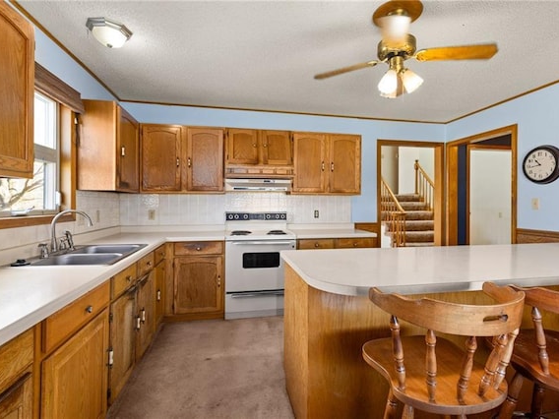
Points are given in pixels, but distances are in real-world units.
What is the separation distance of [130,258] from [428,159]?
6.56 m

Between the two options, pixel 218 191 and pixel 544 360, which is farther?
pixel 218 191

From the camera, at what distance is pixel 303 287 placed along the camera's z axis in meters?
1.45

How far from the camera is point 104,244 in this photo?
7.77ft

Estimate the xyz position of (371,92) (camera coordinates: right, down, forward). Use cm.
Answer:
(96, -121, 299)

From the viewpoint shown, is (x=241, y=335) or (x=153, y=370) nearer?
(x=153, y=370)

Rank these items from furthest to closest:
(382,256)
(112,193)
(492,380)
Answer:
1. (112,193)
2. (382,256)
3. (492,380)

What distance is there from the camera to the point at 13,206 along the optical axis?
5.95 feet

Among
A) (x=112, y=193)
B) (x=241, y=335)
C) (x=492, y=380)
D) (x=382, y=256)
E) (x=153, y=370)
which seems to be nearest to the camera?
(x=492, y=380)

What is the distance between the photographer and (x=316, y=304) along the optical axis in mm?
1362

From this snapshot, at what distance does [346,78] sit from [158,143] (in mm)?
2061

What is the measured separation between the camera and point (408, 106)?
3.40 meters

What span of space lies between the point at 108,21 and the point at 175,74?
2.63 ft

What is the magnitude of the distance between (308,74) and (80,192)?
2.20m

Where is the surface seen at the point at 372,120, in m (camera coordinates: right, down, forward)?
(1.26, -1.21, 3.90)

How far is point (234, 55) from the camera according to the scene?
7.46 ft

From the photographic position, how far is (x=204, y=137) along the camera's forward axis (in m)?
3.27

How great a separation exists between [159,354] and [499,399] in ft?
7.56

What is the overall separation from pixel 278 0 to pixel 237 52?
668mm

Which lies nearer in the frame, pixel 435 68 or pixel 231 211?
pixel 435 68

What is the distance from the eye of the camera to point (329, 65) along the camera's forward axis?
7.83 ft

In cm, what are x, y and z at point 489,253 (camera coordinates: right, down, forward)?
(135, 28, 182)

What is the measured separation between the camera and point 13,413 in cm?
91
